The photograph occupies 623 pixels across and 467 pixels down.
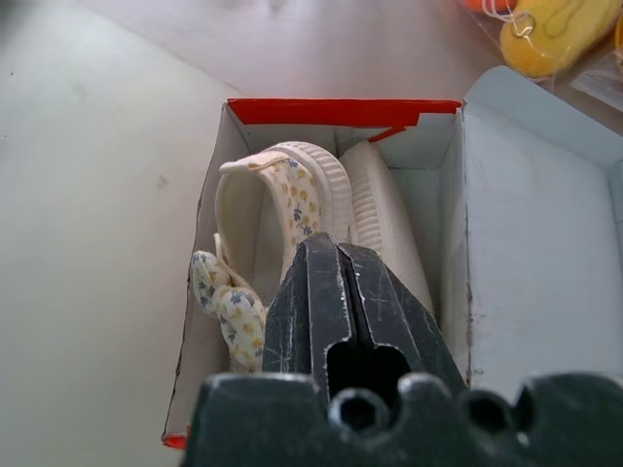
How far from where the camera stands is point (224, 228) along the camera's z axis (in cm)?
20.0

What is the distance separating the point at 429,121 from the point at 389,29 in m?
0.168

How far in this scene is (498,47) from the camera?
12.31 inches

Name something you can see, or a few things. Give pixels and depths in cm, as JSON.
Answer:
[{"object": "shoes", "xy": [284, 204], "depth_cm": 18.6}]

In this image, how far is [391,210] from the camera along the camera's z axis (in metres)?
0.205

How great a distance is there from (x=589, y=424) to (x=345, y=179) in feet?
0.548

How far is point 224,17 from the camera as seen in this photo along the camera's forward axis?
351 mm

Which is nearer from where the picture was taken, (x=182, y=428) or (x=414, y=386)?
(x=414, y=386)

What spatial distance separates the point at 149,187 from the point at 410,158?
0.193 m

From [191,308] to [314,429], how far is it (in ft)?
0.532

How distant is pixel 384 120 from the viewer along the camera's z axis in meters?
0.228

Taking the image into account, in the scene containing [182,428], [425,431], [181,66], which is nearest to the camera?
[425,431]

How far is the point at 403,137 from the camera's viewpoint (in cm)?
23.5

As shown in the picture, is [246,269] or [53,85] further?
[53,85]

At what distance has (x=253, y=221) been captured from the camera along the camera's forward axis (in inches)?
8.41

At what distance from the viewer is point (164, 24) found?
352 mm

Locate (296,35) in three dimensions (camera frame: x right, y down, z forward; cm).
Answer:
(-1.0, -17.7, 34.2)

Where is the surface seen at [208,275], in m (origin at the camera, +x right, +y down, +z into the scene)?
(-0.048, 0.020, 0.187)
